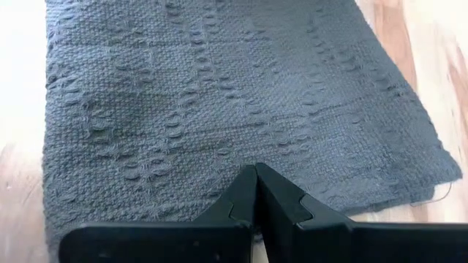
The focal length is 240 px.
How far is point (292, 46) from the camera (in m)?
0.14
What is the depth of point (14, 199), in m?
0.10
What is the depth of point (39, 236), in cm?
9.4
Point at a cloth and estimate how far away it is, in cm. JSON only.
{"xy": [202, 87], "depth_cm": 11.9}
